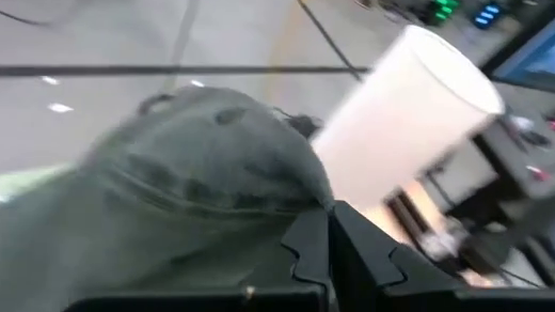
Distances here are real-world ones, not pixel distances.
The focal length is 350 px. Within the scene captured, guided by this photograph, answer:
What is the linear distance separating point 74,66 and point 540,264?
2.040 meters

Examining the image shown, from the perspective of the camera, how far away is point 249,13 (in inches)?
110.22

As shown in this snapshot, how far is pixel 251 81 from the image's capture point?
2.302 m

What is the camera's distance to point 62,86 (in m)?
1.631

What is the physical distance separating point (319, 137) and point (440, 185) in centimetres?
210.4

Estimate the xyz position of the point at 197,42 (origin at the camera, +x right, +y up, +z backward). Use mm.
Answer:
(-520, 747, -2281)

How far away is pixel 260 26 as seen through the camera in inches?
109.10

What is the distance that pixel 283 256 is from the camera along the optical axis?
6.9 centimetres

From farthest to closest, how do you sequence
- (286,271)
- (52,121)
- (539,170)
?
1. (52,121)
2. (539,170)
3. (286,271)

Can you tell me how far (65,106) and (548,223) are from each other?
5.865ft

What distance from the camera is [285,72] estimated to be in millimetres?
2551

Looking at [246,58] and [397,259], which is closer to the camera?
[397,259]

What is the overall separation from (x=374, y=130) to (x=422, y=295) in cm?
45.0

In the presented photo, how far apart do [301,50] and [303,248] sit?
291.0 centimetres

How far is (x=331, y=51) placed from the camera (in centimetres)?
306.6

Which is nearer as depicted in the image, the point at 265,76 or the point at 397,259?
the point at 397,259

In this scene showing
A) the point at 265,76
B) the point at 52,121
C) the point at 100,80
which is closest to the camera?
the point at 52,121

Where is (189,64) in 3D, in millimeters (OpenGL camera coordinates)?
(-534, 555, -2117)

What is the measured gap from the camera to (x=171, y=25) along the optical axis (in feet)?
7.386

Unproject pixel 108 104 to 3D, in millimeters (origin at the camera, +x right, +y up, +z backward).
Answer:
(-811, 249, -1686)

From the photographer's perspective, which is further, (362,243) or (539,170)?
(539,170)

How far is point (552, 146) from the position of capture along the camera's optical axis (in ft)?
4.240

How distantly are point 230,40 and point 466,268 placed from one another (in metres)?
2.152
